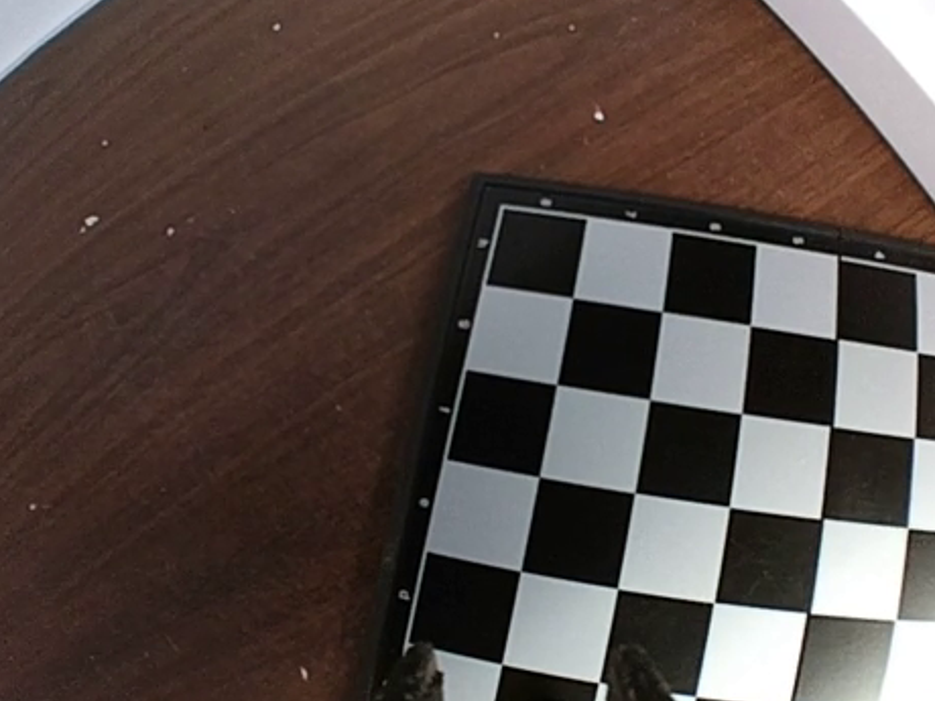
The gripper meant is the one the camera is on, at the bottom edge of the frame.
The along-axis distance from the fingertips to the board seen at (x=724, y=439) works out to 0.12 metres.
With the gripper as reference, the board seen at (x=724, y=439) sits to the right.
